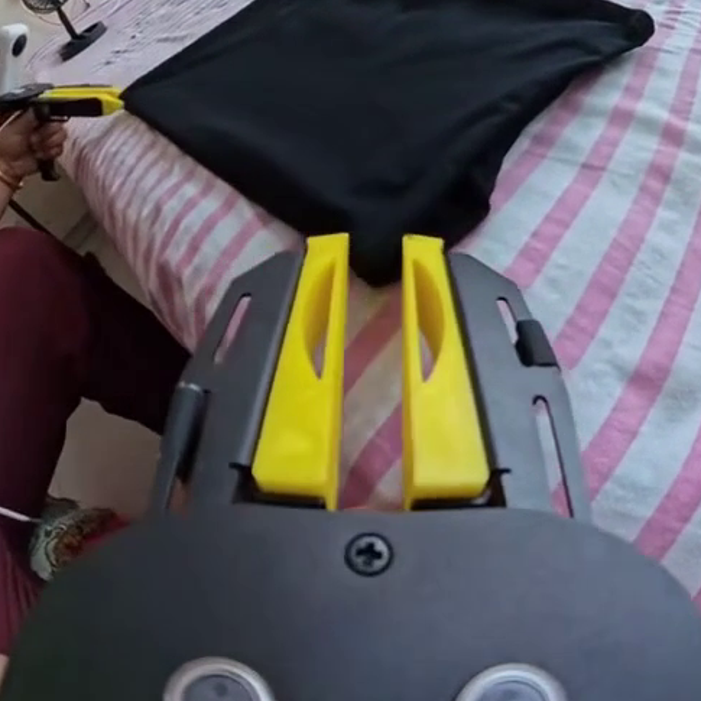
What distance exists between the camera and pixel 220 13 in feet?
2.327

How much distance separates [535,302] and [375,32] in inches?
16.46

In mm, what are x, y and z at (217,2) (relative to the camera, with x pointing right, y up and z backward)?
(-378, 882, -766)

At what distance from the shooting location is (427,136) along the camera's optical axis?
0.951 ft

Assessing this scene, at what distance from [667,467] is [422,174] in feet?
0.793

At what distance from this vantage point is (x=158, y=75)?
548mm

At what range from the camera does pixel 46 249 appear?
0.569 metres

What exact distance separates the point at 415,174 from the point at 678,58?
0.316m

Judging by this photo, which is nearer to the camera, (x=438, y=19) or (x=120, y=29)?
(x=438, y=19)

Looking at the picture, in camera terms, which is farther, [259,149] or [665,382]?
[259,149]

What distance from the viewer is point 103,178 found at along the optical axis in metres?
0.506

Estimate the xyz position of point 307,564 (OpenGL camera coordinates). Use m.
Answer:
(-0.006, -0.030, -0.053)

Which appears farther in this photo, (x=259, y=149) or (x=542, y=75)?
(x=259, y=149)

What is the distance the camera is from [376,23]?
1.345ft

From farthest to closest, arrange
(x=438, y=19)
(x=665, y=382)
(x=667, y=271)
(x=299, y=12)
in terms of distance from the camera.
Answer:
1. (x=299, y=12)
2. (x=438, y=19)
3. (x=667, y=271)
4. (x=665, y=382)

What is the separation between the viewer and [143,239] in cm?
39.8

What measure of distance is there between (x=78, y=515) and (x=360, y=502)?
86.1 centimetres

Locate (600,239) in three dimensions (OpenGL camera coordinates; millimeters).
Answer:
(162, 64, -224)

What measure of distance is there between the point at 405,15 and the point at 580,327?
0.469 metres

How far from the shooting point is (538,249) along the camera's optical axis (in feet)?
0.763

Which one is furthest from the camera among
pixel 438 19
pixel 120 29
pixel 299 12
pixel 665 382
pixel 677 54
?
pixel 120 29

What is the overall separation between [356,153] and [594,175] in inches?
7.57

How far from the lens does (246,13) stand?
0.562 m
